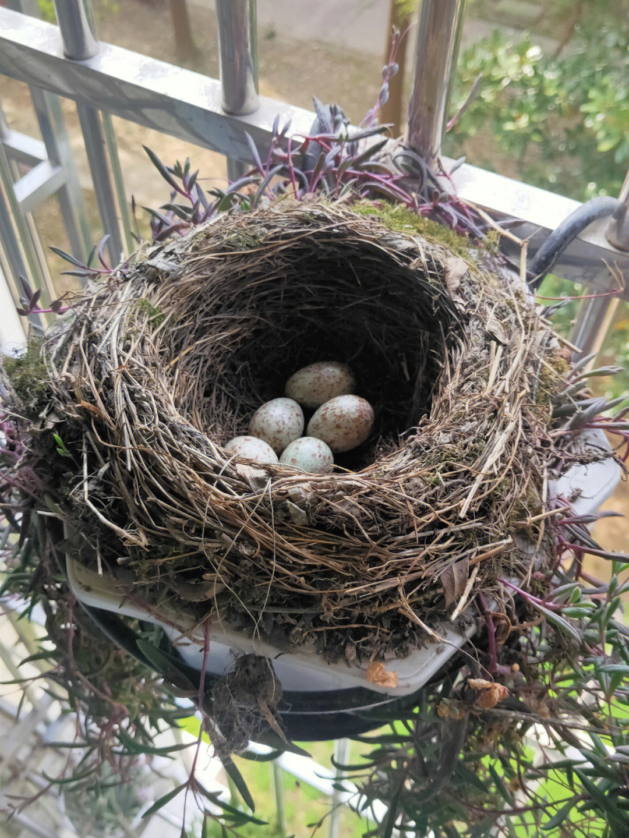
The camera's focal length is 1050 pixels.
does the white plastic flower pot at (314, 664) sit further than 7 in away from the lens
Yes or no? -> Yes.
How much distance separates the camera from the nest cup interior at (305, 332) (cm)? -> It's about 42.7 cm away.
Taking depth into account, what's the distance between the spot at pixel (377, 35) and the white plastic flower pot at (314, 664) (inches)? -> About 13.1 in, straight-line.
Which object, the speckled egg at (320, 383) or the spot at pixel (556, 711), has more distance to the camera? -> I think the speckled egg at (320, 383).
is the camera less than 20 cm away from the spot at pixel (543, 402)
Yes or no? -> No.
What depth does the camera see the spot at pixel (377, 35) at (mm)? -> 514 mm.
